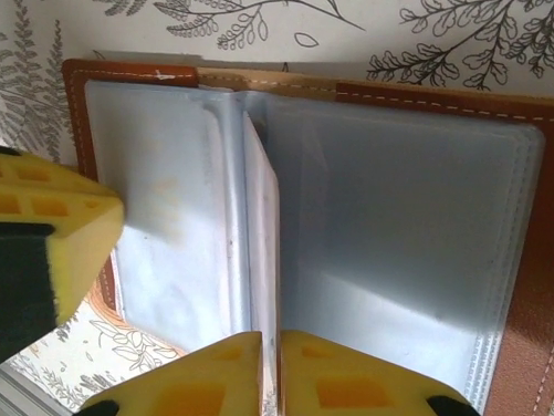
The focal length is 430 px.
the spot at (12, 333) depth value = 0.120 metres
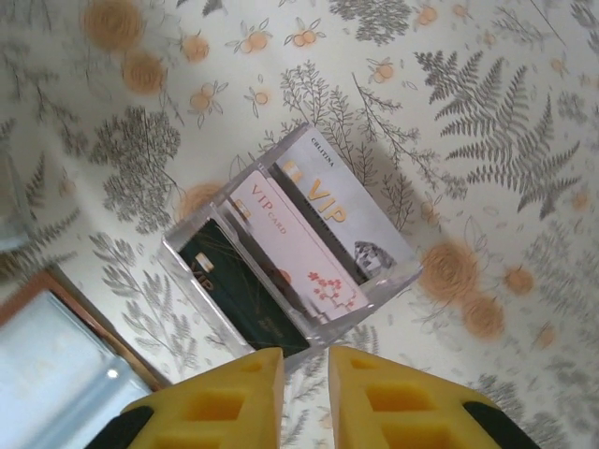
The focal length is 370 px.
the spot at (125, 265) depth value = 0.237 metres
